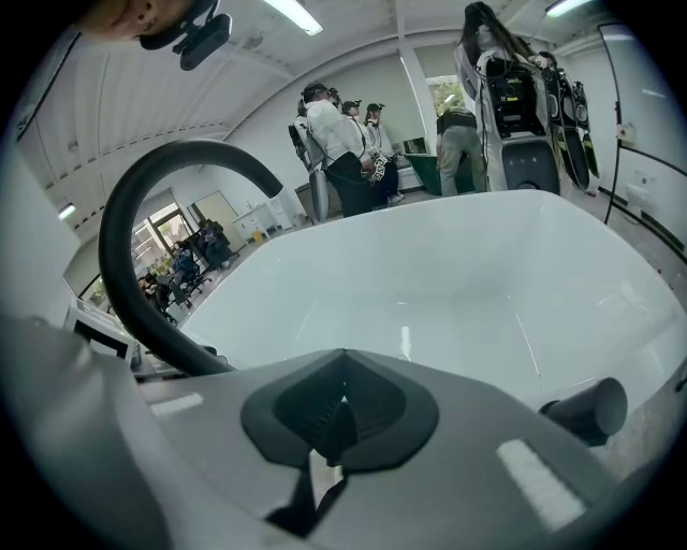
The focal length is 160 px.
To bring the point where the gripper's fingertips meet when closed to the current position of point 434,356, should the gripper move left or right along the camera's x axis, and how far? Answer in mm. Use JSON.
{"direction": "right", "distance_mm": 342}

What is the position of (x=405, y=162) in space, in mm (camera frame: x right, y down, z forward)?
(1086, -2040, 2595)

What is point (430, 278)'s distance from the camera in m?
0.69

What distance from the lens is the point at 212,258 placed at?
9.589ft

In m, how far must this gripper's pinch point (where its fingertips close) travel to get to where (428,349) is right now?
0.62

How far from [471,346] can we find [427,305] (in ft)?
0.87

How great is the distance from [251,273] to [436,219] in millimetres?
891

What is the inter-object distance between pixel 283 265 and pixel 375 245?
1.750 ft

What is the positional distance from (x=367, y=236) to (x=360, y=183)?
2.087 feet

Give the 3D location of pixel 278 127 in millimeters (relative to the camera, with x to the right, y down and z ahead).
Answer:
(-1308, -2771, 2351)

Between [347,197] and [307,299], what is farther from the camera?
[347,197]

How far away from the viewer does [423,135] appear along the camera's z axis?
2162 millimetres

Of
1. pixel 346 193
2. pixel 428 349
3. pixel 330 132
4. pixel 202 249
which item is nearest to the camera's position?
pixel 428 349

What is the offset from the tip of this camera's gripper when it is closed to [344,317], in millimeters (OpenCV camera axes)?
(-8, 181, 709)

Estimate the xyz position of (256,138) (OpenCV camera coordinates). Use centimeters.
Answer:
(-187.3, -276.3, 251.1)

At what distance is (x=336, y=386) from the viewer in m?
0.09

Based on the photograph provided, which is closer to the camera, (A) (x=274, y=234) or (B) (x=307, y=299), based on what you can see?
(B) (x=307, y=299)

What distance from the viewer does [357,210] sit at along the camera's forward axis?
1281 millimetres

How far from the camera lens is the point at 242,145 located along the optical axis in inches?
103.39

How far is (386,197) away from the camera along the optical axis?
236.0cm

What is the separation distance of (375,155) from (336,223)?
29.71 inches

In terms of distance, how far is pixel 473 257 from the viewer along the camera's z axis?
22.65 inches

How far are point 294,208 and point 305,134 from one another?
2.72m

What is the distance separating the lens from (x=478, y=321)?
55.0 cm

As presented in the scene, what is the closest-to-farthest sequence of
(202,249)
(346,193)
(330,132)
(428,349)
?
(428,349) < (330,132) < (346,193) < (202,249)

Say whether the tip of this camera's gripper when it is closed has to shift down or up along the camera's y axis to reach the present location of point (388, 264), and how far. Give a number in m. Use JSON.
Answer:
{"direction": "up", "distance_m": 0.086}

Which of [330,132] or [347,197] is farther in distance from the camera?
[347,197]
